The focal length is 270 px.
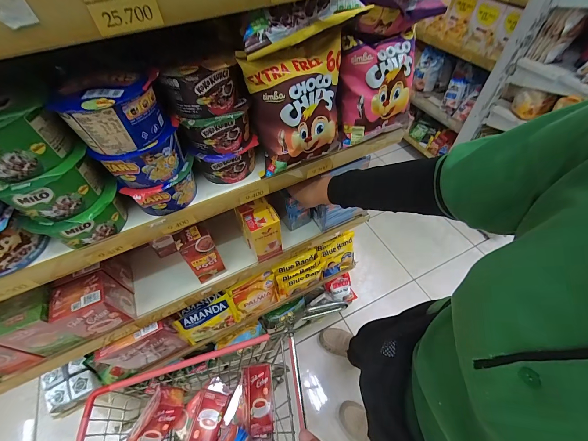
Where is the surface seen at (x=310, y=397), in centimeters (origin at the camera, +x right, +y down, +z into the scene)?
(6.1, 65.5, 99.7)

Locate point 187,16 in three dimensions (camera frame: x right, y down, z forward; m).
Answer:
(-0.096, -0.184, 0.243)

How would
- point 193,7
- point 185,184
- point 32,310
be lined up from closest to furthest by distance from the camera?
point 193,7, point 185,184, point 32,310

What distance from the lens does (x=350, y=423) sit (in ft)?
3.061

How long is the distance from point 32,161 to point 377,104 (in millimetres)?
438

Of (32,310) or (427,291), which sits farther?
(427,291)

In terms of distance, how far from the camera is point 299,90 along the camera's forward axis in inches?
13.62

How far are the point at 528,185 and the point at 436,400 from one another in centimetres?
21.8

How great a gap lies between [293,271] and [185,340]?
1.118ft

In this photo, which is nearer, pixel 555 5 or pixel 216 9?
pixel 216 9

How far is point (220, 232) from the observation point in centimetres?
66.3

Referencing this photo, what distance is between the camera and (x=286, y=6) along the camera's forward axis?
0.937ft

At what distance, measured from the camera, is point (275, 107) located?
0.360 meters

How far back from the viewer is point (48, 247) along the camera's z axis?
1.219ft

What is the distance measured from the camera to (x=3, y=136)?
0.251m

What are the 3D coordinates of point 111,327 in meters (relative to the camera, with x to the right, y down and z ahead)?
(-0.353, 0.205, 0.521)

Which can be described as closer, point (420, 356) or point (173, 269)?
point (420, 356)

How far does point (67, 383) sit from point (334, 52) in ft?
2.999

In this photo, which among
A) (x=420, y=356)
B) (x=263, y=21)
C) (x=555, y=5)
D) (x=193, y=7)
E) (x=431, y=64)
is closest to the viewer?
(x=193, y=7)

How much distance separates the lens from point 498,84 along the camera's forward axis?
1.121 m

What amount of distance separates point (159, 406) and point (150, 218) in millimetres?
470

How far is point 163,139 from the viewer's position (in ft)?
1.075

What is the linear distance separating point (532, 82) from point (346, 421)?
4.717 feet
